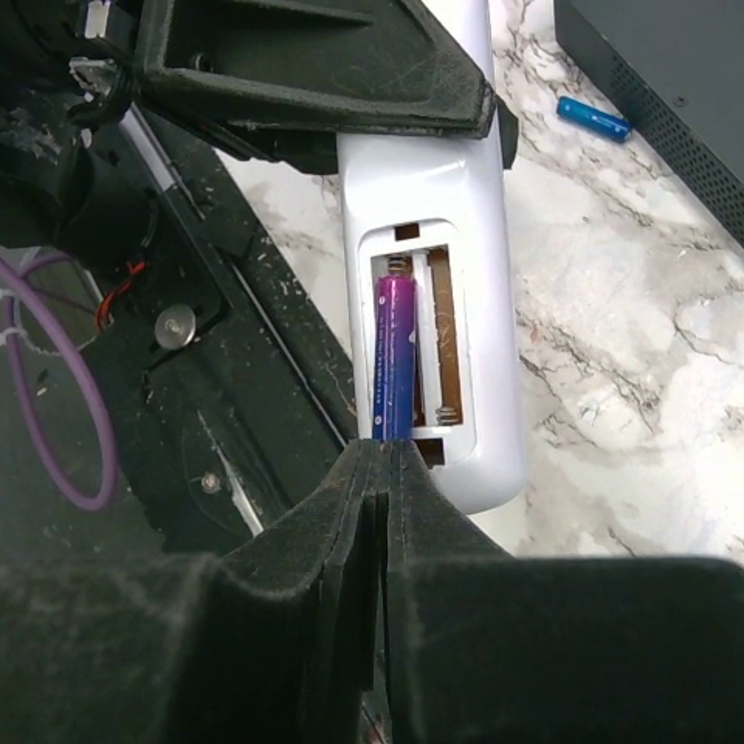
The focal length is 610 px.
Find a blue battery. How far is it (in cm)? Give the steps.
Location: (602, 123)
Edge pixels: (558, 104), (628, 133)
Apparent span = sqrt((628 - 558)^2 + (133 - 104)^2) = 76 px
Actual span ≈ 4.2 cm
Depth = focal length * actual span / apparent span = 610 * 4.2 / 76 = 33.7 cm
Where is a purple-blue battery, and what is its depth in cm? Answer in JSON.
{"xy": [396, 290], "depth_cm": 15.2}
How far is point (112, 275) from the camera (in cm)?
40.1
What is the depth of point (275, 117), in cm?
15.4
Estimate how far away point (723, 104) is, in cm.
27.4
